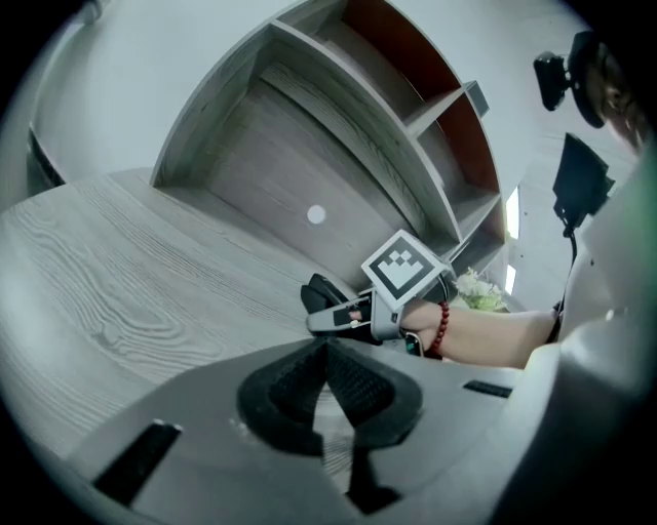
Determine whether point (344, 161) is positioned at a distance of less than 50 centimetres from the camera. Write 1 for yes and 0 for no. 1
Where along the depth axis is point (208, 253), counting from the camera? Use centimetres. 18.6 centimetres
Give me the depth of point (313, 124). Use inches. 10.6 inches
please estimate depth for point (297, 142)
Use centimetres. 28.6 centimetres
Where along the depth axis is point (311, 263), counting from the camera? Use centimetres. 43.1 centimetres
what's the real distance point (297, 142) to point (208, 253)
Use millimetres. 292 millimetres
